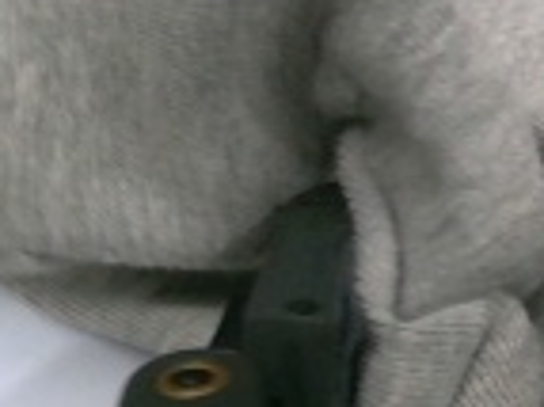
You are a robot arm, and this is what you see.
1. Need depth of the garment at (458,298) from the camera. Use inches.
3.3
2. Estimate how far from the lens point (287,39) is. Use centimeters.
8.7
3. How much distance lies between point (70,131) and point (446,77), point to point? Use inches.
1.5
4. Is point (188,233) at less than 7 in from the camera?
yes
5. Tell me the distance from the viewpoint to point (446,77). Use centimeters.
8.3
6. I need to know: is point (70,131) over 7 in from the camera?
no
